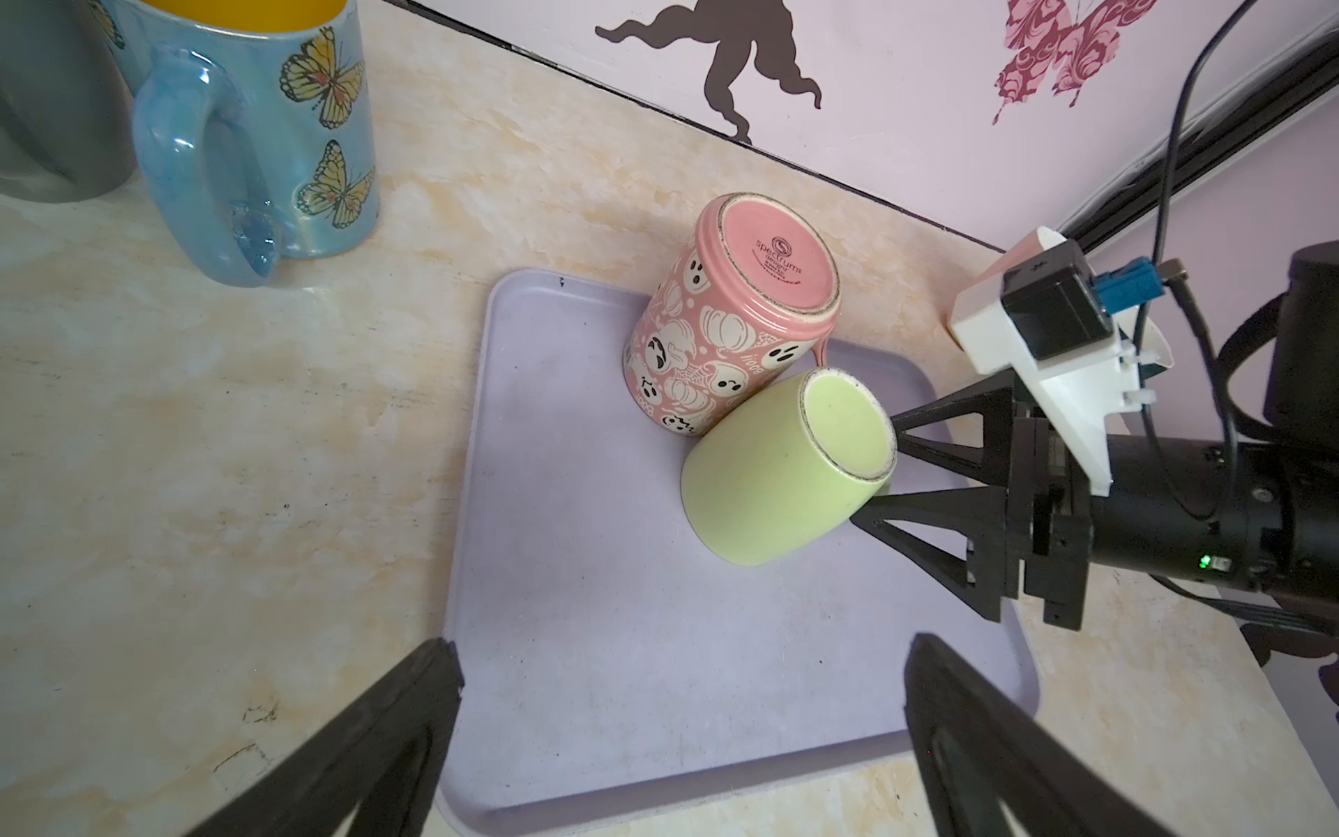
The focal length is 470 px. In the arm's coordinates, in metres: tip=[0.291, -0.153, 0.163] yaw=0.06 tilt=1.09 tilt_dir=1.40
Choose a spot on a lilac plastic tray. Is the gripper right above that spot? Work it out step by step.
Lilac plastic tray: pixel (580, 653)
Where the gripper would land: (543, 696)
Offset right in the picture ≈ 0.015 m
Offset up in the picture ≈ 0.017 m
Picture right, in the arm's axes = (cos(yaw), sin(yaw)) = (cos(0.06), sin(0.06)) = (0.998, 0.060)
Picture up, in the arm's axes = (-sin(yaw), cos(yaw)) = (-0.060, 0.998)
Move = offset right · picture right + offset up · picture up = 0.015 · (0.998, 0.060) + 0.017 · (-0.060, 0.998) = (0.014, 0.018) m
Target = tip + move = (0.291, -0.153) + (0.014, 0.018) = (0.305, -0.135) m
Distance to move = √(0.014² + 0.018²) = 0.023 m
Lined up (within 0.02 m)? 0.023 ≥ 0.02, so no
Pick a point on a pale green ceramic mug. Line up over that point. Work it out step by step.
Pale green ceramic mug: pixel (782, 472)
Where the gripper would land: (543, 696)
Offset right in the picture ≈ 0.084 m
Offset up in the picture ≈ 0.083 m
Picture right, in the arm's axes = (cos(yaw), sin(yaw)) = (cos(0.06), sin(0.06)) = (0.998, 0.060)
Picture up, in the arm's axes = (-sin(yaw), cos(yaw)) = (-0.060, 0.998)
Move = offset right · picture right + offset up · picture up = 0.084 · (0.998, 0.060) + 0.083 · (-0.060, 0.998) = (0.079, 0.088) m
Target = tip + move = (0.291, -0.153) + (0.079, 0.088) = (0.370, -0.065) m
Distance to move = √(0.079² + 0.088²) = 0.118 m
Lined up to begin with (within 0.02 m)? 0.118 ≥ 0.02, so no
